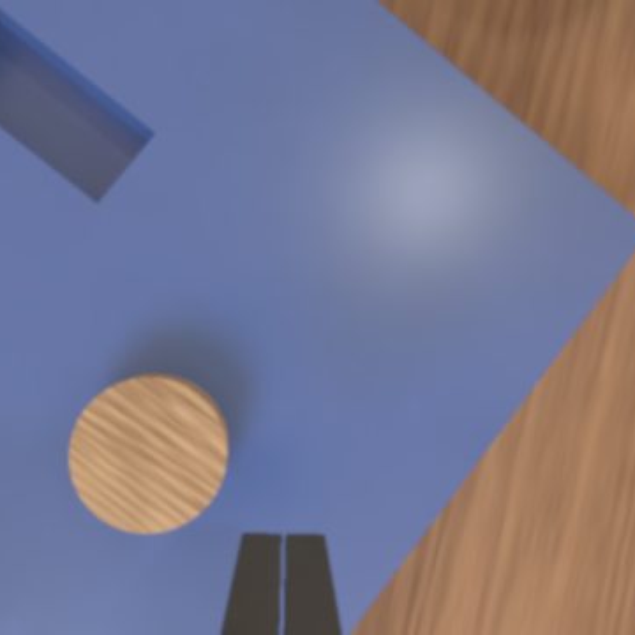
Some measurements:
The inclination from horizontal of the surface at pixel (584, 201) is 0 degrees.
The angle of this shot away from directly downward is 7 degrees.
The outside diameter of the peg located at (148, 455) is 0.035 m.
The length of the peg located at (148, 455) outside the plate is 0.013 m.
